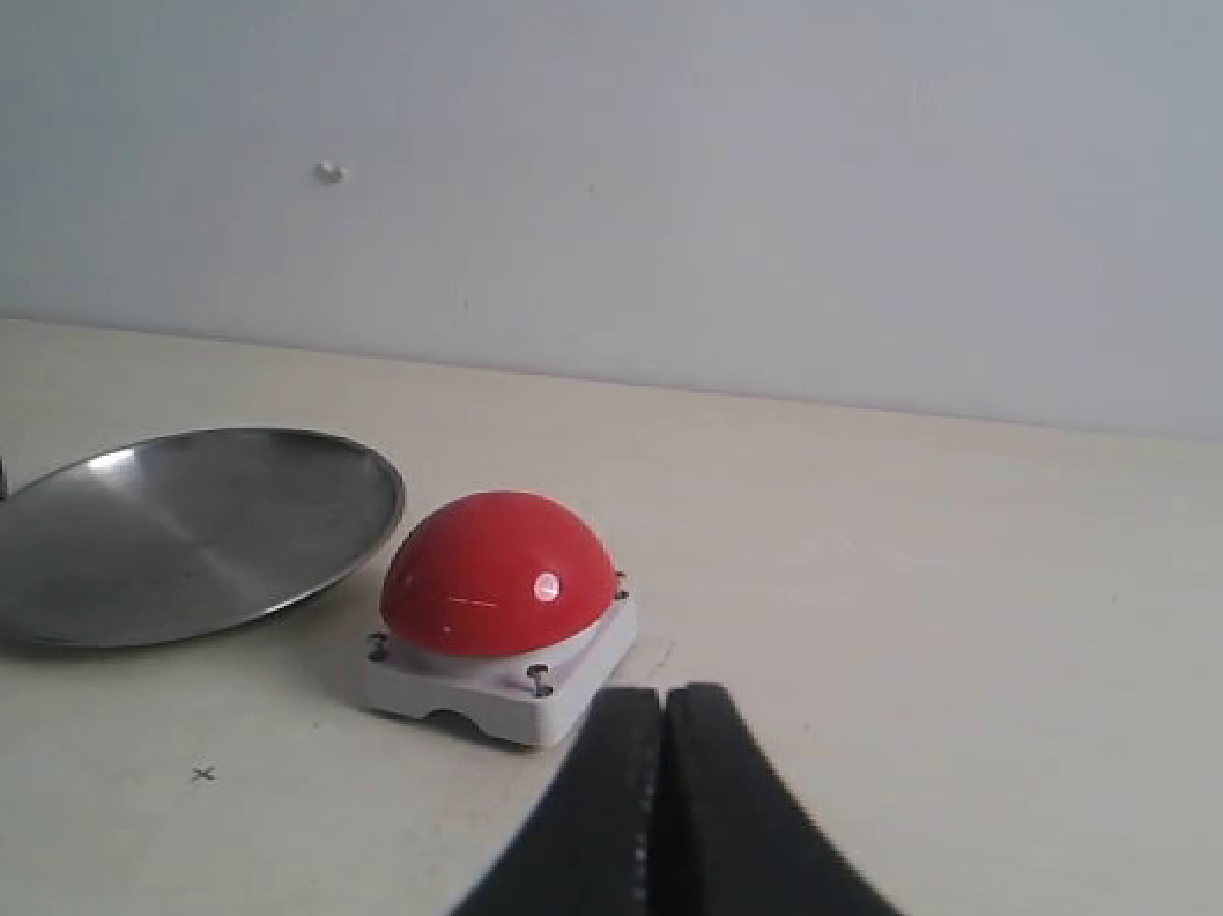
To fit around the red button at (502, 572), the fingers should spread 85 mm.
The red button at (502, 572) appears at a camera distance of 409 mm.
